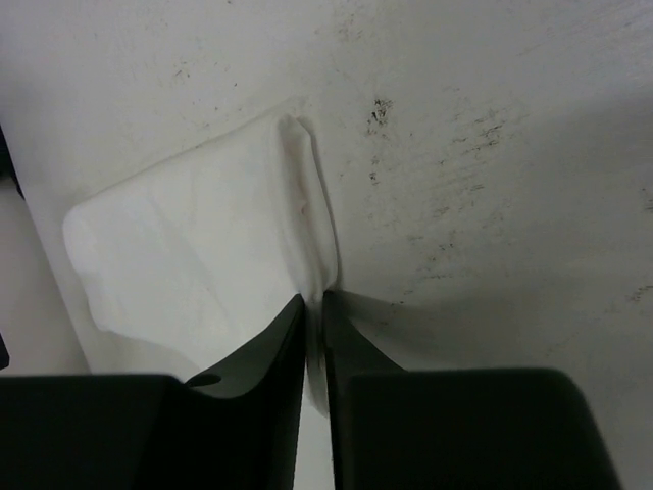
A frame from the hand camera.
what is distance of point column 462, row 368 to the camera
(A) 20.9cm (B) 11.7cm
B

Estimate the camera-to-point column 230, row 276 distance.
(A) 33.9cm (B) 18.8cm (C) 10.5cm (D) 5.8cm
B

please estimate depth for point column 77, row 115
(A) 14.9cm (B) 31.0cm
B

